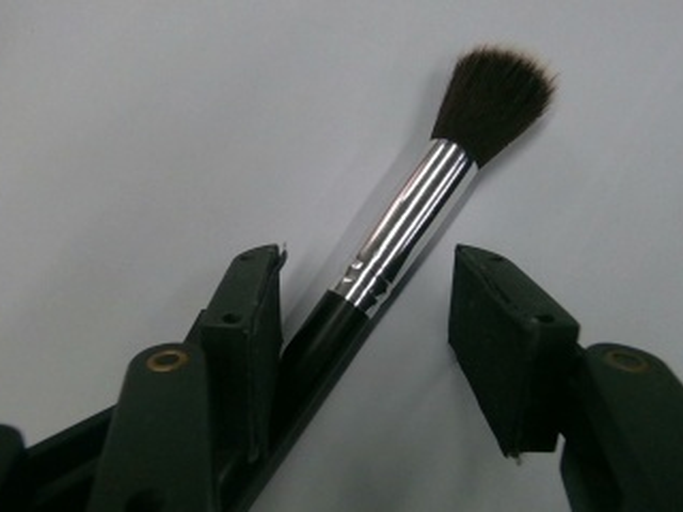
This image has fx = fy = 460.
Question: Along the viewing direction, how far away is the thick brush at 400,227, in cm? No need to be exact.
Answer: 11 cm

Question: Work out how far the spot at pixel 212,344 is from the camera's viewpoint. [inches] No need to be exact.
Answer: 3 in

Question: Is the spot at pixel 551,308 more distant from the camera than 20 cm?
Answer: no

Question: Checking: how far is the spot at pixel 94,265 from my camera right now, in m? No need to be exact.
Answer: 0.12 m

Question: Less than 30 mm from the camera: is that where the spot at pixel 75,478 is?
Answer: no

